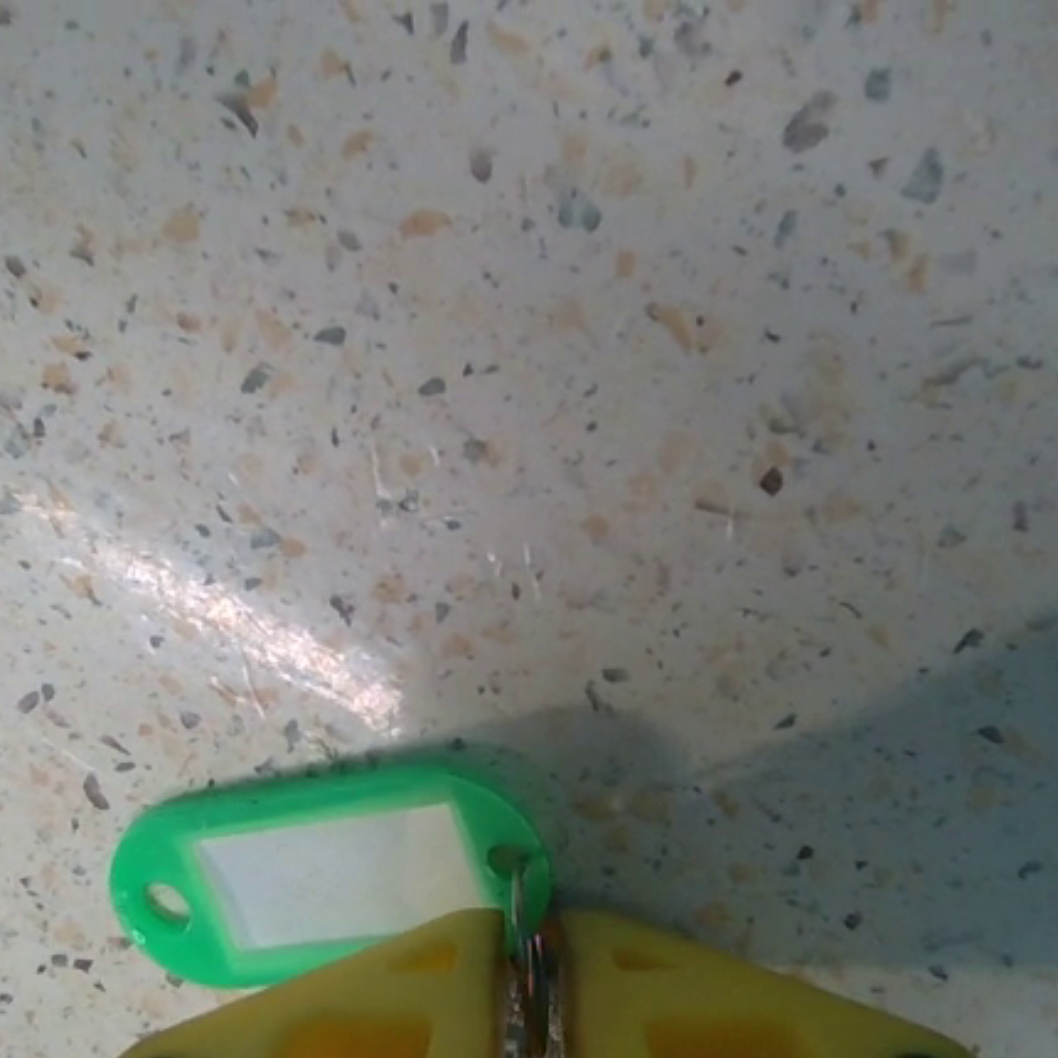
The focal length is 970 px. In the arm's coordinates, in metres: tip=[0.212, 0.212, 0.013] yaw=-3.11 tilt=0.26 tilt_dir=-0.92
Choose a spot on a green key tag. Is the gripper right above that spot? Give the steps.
Green key tag: pixel (330, 877)
Spot straight below the gripper: (532, 958)
Gap right in the picture ≈ -0.021 m
Gap up in the picture ≈ 0.007 m
Picture right, in the arm's axes = (cos(yaw), sin(yaw)) = (cos(-3.11), sin(-3.11)) = (-1.000, -0.032)
Picture up, in the arm's axes = (-sin(yaw), cos(yaw)) = (0.032, -1.000)
Move = gap right * picture right + gap up * picture up = -0.021 * (-1.000, -0.032) + 0.007 * (0.032, -1.000) = (0.021, -0.006) m
New position = tip + move = (0.212, 0.212) + (0.021, -0.006) = (0.233, 0.206) m
Distance to move = sqrt(0.021^2 + (-0.006)^2) = 0.022 m
Lined up (within 0.02 m)? 0.022 >= 0.02, so no
